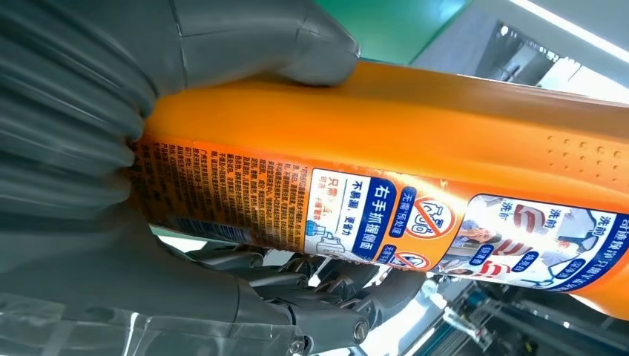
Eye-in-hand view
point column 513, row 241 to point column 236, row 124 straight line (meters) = 0.098
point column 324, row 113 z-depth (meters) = 0.097
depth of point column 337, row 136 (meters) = 0.096
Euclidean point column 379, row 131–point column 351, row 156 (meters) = 0.012
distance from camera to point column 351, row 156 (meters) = 0.096
